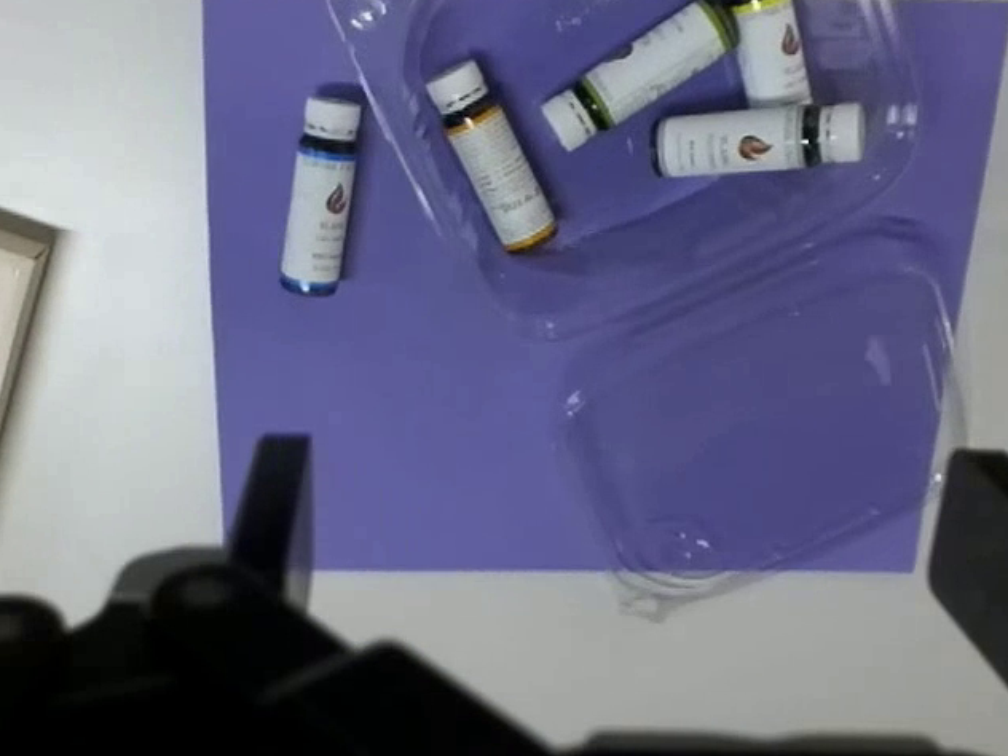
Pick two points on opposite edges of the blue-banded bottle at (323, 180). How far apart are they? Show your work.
Actual size: about 8.3 cm
Endpoints: (308, 293), (337, 87)
Size in the image = sqrt((337 - 308)^2 + (293 - 87)^2) = 208 px
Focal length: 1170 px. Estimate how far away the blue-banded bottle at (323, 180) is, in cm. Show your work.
Depth = focal length * actual size / size in the image = 1170 * 8.3 / 208 = 46.7 cm
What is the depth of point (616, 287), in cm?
50.0
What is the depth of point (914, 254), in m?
0.506
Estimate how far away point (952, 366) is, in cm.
52.6
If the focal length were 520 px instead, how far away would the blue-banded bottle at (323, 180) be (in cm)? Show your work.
Depth = focal length * actual size / size in the image = 520 * 8.3 / 208 = 20.8 cm
